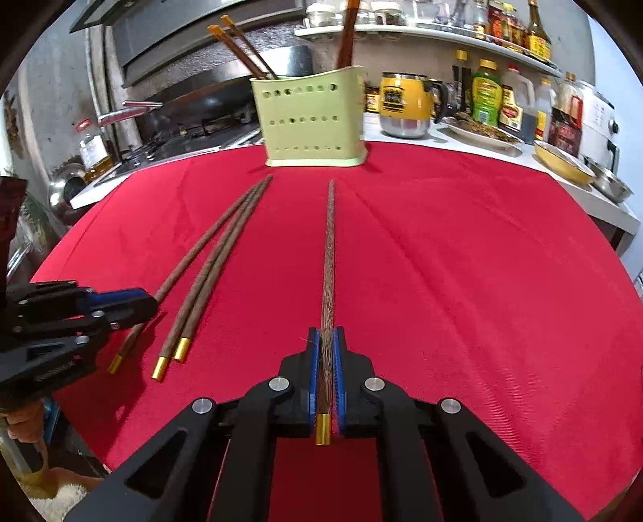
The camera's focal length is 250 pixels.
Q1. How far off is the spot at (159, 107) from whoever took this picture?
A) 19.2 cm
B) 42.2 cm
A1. B

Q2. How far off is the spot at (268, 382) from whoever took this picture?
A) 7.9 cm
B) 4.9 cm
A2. A

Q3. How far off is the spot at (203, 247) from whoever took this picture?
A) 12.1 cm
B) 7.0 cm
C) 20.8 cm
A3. C

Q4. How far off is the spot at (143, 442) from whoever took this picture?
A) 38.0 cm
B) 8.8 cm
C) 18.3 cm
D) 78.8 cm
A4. B

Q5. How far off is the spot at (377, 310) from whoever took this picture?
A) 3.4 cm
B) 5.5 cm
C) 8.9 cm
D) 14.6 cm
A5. D

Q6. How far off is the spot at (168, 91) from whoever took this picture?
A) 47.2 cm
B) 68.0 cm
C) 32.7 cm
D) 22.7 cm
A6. B

